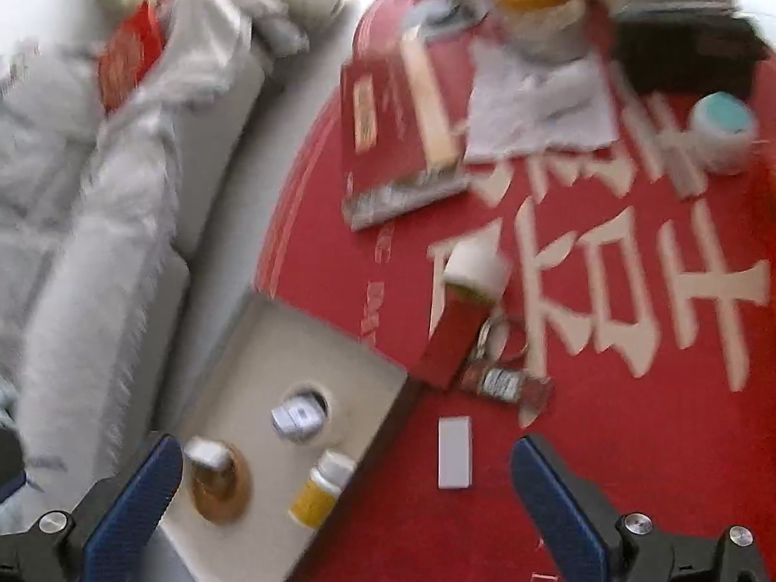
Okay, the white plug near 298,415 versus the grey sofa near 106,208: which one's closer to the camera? white plug
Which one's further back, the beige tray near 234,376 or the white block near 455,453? beige tray
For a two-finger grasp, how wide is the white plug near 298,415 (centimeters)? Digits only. 4.9
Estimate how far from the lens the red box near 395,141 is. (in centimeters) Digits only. 38.9
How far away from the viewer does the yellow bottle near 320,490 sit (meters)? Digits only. 0.286
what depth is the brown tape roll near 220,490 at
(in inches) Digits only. 14.1
